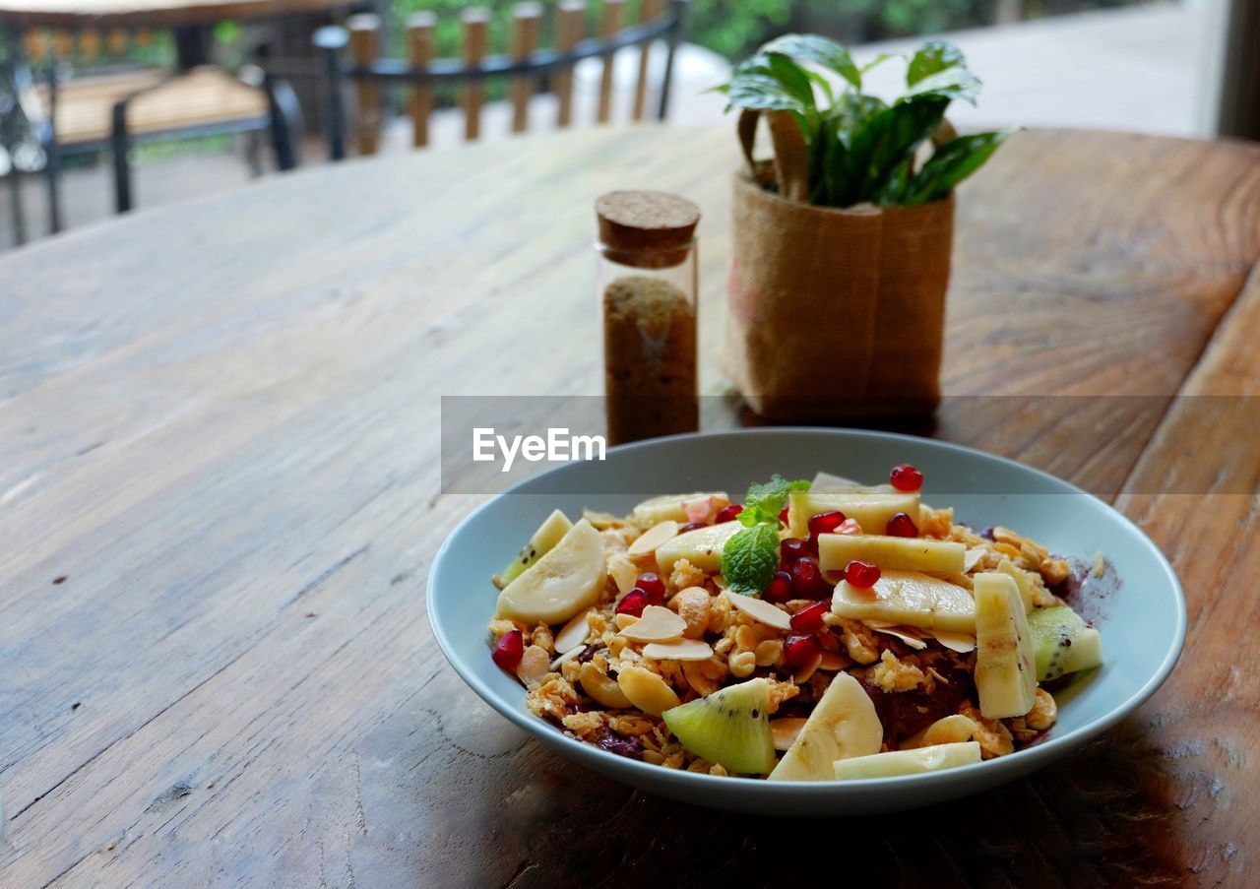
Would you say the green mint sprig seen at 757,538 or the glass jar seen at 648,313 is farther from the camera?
The glass jar sits farther back.
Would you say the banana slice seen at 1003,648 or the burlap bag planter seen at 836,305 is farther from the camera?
The burlap bag planter sits farther back.
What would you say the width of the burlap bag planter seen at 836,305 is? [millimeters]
102 millimeters
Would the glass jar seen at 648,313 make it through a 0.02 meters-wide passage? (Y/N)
N
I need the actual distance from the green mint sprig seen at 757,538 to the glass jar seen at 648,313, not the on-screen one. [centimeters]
About 15.8 centimeters apart.
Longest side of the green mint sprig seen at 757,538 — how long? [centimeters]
Roughly 3.6 centimeters at its longest.
